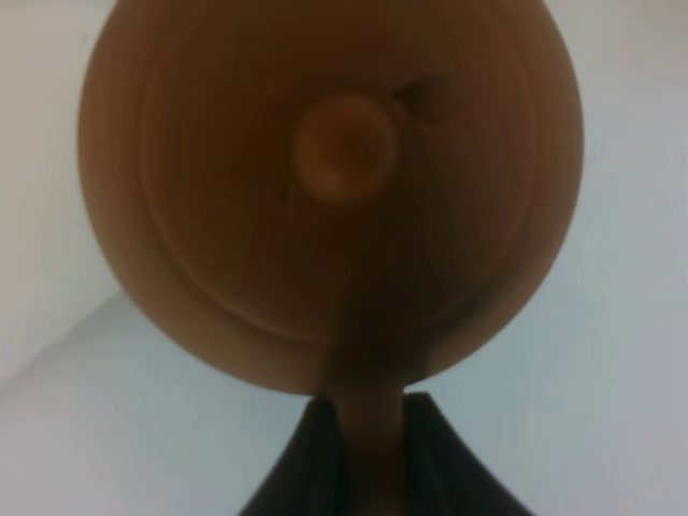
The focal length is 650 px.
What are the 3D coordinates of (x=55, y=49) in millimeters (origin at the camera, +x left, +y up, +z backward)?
(96, 69, -218)

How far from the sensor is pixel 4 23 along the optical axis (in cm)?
19.7

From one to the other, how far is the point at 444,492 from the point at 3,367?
10.17 inches

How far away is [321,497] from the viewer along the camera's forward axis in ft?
0.277

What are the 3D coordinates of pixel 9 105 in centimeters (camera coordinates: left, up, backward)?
(11.8, 5.4, -23.1)

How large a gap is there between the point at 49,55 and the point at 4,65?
0.014 m

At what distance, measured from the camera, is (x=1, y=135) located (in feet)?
0.796

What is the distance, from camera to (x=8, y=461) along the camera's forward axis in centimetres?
28.6

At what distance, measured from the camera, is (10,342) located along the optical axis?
0.285 meters

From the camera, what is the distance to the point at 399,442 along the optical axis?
10.7cm

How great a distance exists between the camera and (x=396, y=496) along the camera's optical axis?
0.347 ft

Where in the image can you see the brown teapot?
(333, 183)

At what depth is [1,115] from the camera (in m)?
0.234
